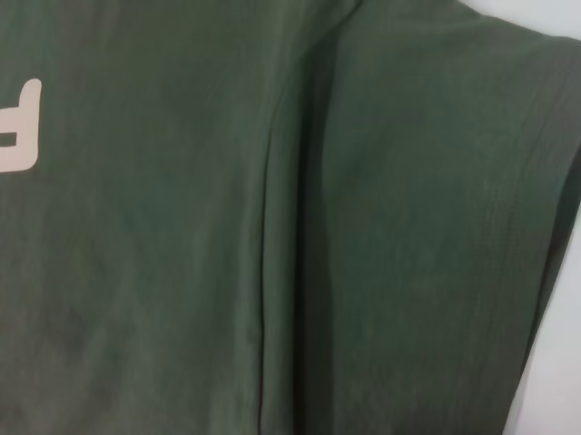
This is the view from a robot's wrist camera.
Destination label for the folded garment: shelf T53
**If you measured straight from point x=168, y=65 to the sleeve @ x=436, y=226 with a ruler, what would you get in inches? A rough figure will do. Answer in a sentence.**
In the real scene, point x=168, y=65 and the sleeve @ x=436, y=226 are separated by 6 inches, point to point.

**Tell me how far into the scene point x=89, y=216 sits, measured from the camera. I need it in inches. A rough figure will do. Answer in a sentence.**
From where the picture was taken, point x=89, y=216 is about 10 inches away.

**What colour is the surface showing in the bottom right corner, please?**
The surface in the bottom right corner is white.

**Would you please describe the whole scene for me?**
The photo is a close view of a dark green garment lying on a white surface. A long fold runs down the middle, with a sleeve to its right, and part of a pale printed mark shows at the left edge. No gripper fingers can be seen.

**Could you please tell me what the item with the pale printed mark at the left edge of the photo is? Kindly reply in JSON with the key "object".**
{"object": "shirt"}

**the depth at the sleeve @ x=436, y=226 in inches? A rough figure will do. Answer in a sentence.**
Along the camera's viewing axis, the sleeve @ x=436, y=226 is 8 inches out.

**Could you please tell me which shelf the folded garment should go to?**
Shelf T53

